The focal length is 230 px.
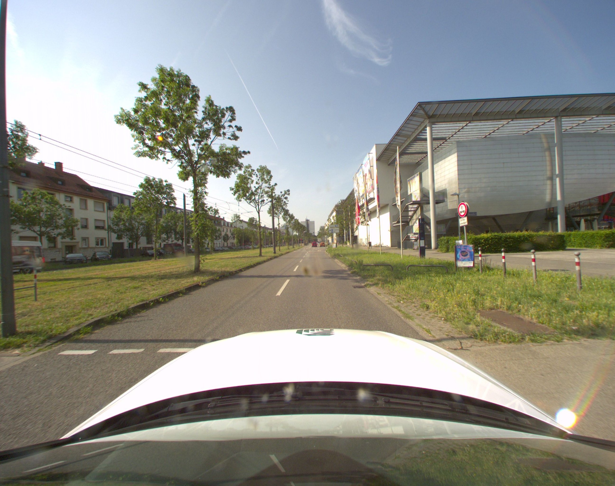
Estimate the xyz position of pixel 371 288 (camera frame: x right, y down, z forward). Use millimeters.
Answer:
(1997, 1532, 7650)

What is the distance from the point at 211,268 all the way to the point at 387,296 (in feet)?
34.1

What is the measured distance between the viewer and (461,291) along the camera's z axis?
589 cm

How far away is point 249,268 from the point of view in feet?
47.3

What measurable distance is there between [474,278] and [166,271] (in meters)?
14.9

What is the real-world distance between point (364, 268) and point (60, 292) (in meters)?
11.7

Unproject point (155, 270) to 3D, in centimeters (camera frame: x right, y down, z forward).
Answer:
(-932, 171, 1369)

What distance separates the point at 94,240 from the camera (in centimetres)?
3920

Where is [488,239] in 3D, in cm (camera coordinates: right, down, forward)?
(1412, -18, 1835)

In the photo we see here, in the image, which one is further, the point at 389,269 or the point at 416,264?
the point at 416,264

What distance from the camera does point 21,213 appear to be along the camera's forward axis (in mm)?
22570

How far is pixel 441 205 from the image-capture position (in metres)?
33.5

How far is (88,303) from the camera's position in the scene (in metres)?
5.63

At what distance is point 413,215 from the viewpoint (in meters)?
34.2

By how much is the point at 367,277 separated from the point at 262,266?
321 inches

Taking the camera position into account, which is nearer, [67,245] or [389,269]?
[389,269]

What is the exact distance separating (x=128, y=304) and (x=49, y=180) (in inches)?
1846

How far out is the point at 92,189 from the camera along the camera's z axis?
137 ft

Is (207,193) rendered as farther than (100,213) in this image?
No

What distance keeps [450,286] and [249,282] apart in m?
6.95

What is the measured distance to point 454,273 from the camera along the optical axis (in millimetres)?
8966

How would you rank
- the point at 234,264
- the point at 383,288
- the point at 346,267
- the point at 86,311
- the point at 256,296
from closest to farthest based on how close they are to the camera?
the point at 86,311 < the point at 256,296 < the point at 383,288 < the point at 346,267 < the point at 234,264

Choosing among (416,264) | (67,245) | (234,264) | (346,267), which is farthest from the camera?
(67,245)
